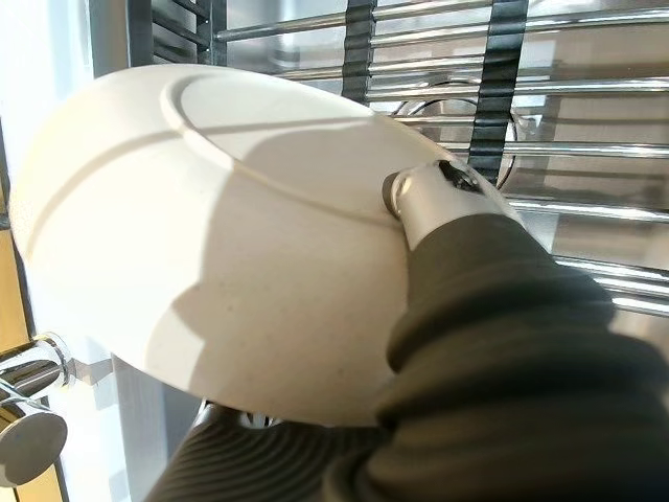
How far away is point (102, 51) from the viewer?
184mm

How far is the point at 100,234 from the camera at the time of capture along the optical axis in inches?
3.31

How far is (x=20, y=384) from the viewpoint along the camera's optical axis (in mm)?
215

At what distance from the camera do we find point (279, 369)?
0.256ft

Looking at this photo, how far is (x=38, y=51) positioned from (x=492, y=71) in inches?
10.59

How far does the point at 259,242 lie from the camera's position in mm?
83

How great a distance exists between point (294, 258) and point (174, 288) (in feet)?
0.101

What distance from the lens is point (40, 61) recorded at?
0.642ft

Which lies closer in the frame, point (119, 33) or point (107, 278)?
point (107, 278)

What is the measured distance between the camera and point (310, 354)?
7.8cm

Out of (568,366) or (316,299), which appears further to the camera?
(316,299)

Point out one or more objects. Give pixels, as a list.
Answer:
- white plate [209, 242]

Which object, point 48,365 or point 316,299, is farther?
point 48,365

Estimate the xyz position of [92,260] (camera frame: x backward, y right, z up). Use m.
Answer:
(-0.083, -0.060, -0.002)

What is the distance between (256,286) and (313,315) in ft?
0.053

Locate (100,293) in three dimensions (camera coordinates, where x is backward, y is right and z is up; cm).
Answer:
(-8.1, -5.7, -1.0)

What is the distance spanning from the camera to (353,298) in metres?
0.080

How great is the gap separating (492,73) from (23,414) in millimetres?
327
